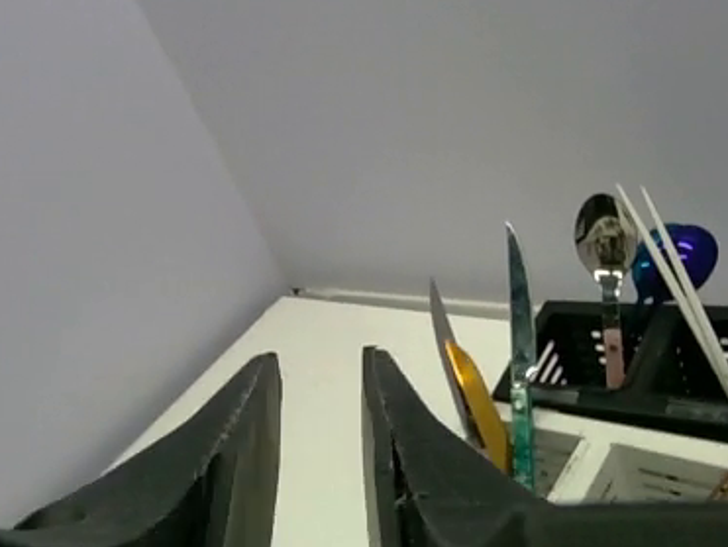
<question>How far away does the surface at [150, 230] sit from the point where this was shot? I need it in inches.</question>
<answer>35.8 in.</answer>
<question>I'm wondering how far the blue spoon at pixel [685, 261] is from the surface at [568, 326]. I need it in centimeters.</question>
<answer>9.9 cm.</answer>
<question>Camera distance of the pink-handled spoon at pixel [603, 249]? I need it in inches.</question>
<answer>20.6 in.</answer>
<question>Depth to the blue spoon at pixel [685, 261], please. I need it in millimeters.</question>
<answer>508 mm.</answer>
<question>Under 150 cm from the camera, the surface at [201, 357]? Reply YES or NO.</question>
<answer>YES.</answer>
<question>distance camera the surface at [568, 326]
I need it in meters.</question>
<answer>0.570 m.</answer>
